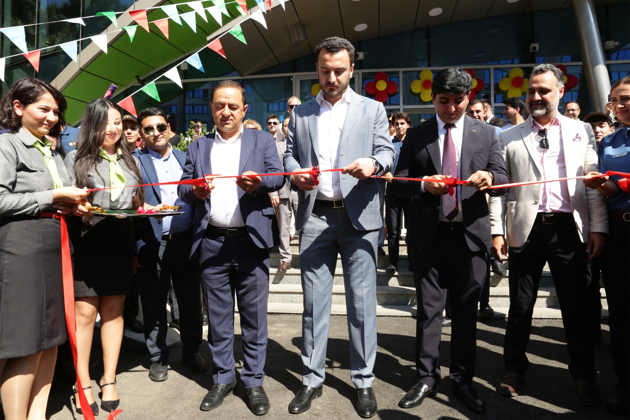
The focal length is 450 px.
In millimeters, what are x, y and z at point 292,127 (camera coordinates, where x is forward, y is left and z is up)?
(3268, 162, 605)

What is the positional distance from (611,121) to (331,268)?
14.0ft

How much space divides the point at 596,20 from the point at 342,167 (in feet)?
33.1

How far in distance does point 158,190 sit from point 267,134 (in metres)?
1.09

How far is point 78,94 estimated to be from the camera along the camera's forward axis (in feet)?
39.2

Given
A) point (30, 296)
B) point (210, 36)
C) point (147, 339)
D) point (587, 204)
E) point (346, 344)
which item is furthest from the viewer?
point (210, 36)

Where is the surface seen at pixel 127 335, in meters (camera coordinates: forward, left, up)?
(4.47, 1.87, -1.26)

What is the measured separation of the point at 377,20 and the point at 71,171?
10394mm

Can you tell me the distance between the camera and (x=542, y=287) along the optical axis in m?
5.90

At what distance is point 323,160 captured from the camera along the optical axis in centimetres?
310

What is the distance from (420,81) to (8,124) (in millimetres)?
11172

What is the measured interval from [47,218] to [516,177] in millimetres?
3141

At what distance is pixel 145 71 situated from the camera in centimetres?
1228

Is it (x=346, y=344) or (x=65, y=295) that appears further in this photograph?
(x=346, y=344)

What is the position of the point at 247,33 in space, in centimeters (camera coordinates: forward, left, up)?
(1105, 166, 435)

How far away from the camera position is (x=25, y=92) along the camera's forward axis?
271 cm

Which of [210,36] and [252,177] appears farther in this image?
[210,36]

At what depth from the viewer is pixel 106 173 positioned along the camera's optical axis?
3.18 metres

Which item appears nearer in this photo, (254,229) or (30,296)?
(30,296)

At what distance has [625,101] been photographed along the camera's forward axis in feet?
9.68

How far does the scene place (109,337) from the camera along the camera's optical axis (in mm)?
3186

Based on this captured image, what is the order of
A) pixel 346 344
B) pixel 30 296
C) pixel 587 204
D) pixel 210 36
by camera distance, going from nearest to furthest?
1. pixel 30 296
2. pixel 587 204
3. pixel 346 344
4. pixel 210 36

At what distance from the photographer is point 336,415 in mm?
2928
